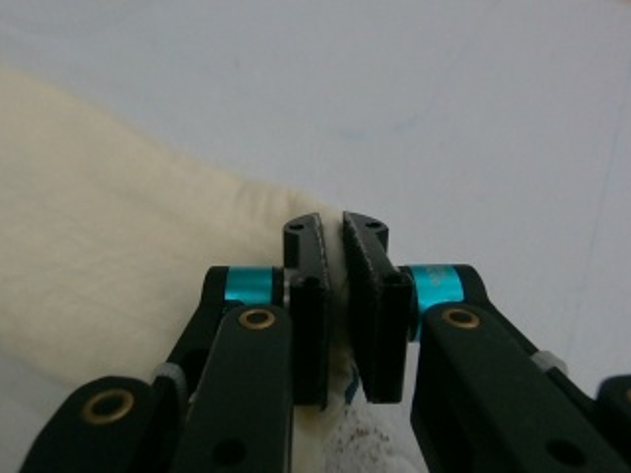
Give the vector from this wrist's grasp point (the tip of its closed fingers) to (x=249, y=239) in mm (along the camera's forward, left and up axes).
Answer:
(14, 21, 8)

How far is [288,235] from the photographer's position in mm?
95

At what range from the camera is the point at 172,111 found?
0.152 m

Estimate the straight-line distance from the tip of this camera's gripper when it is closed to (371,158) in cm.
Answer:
5.8

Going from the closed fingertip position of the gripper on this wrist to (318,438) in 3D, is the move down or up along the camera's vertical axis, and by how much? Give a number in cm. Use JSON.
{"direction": "down", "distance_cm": 3.9}

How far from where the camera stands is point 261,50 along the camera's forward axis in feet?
0.588

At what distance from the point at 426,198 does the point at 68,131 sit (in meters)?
0.124

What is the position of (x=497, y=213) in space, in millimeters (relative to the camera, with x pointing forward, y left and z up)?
(149, -61, 8)

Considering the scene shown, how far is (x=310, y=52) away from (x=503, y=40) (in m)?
0.099

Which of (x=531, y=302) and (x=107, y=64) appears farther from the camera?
(x=107, y=64)

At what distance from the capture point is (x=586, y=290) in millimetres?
138

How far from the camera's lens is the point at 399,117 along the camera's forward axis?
0.169 metres

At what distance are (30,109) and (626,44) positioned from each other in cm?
27.5

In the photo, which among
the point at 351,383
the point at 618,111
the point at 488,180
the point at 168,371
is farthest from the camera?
the point at 618,111

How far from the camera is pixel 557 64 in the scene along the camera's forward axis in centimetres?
20.8

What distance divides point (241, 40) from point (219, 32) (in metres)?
0.010

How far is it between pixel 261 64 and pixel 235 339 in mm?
141

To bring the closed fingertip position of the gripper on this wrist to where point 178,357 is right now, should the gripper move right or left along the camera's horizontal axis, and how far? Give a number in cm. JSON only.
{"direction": "left", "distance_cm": 2.3}

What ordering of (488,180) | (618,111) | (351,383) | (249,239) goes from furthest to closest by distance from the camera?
(618,111), (488,180), (249,239), (351,383)

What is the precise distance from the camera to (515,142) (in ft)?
0.562

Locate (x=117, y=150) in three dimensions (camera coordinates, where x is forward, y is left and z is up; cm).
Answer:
(13.7, 6.6, 2.8)

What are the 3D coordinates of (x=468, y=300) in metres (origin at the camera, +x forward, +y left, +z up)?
(0.079, -0.028, -0.012)

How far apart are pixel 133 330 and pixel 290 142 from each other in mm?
82

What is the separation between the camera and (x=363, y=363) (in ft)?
0.277

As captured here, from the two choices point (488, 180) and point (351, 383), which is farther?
point (488, 180)

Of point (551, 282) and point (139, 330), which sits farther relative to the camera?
point (551, 282)

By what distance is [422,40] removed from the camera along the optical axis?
0.201m
